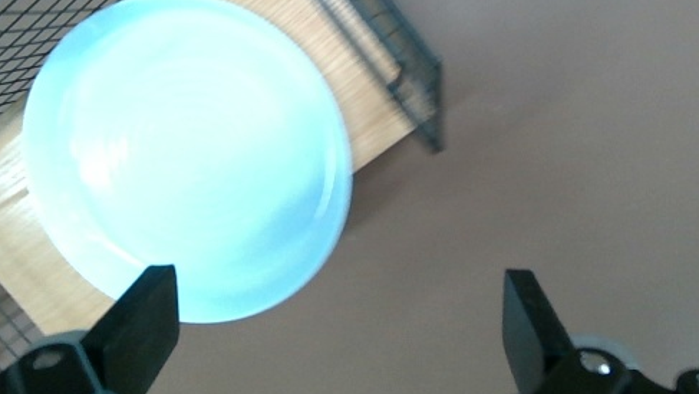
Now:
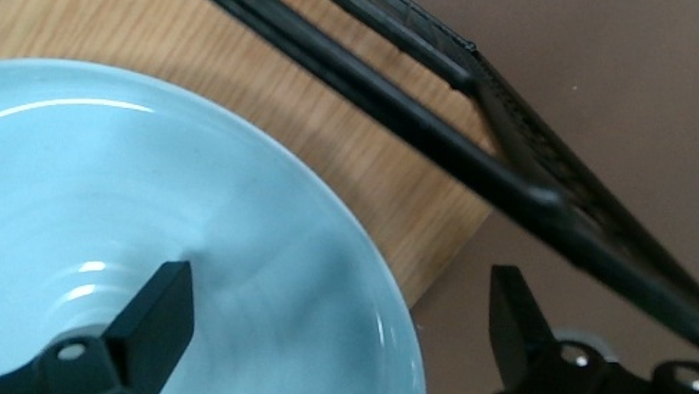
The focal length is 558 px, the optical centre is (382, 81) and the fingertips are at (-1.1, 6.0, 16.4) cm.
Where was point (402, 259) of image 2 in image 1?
[357, 145]
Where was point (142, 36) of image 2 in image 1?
[262, 1]
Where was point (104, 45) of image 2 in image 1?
[242, 0]
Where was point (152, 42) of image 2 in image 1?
[266, 5]
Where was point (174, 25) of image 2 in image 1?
[279, 0]
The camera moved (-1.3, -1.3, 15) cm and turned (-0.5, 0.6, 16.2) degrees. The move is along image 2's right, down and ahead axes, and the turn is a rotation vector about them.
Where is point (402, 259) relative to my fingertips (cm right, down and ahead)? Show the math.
In image 1: (357, 145)
Lens distortion: small
Corrected for the turn = (357, 145) rotated by (0.5, -0.6, -16.2) degrees = (369, 145)
Shift in y = 145 - 259 = -114 px
Pixels from centre = 145 - 81 = 64 px
Depth = (focal length * move down - pixels from centre * move ahead) / shift = (558 * (-1.3) - 64 * 15) / (-114) = (-725.4 - 960) / (-114) = -1685.4 / (-114) = 14.8 cm
Right of the camera = (x - centre x) * depth / focal length = (402 - 382) * 14.8 / 558 = 0.5 cm
Down from the camera = (y - centre y) * depth / focal length = (259 - 81) * 14.8 / 558 = 4.7 cm
From the fingertips = (right, down, depth) - fingertips = (0.5, 4.7, 14.8) - (-1.1, 6.0, 16.4) = (1.6, -1.3, -1.6) cm
Between the fingers? maybe
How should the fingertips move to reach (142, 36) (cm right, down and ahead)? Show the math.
In image 1: (262, 1)
Lens distortion: small
Corrected for the turn = (262, 1) rotated by (0.5, -0.6, -16.2) degrees = (238, 34)
Shift in x = 238 - 142 = 96 px
Pixels from centre = 238 - 382 = -144 px
Depth = (focal length * move right - pixels from centre * move ahead) / shift = (558 * (-1.3) - (-144) * 15) / 96 = (-725.4 - (-2160)) / 96 = 1434.6 / 96 = 14.9 cm
Right of the camera = (x - centre x) * depth / focal length = (142 - 382) * 14.9 / 558 = -6.4 cm
Down from the camera = (y - centre y) * depth / focal length = (36 - 81) * 14.9 / 558 = -1.2 cm
From the fingertips = (right, down, depth) - fingertips = (-6.4, -1.2, 14.9) - (-1.1, 6.0, 16.4) = (-5.3, -7.2, -1.5) cm
Between the fingers? no
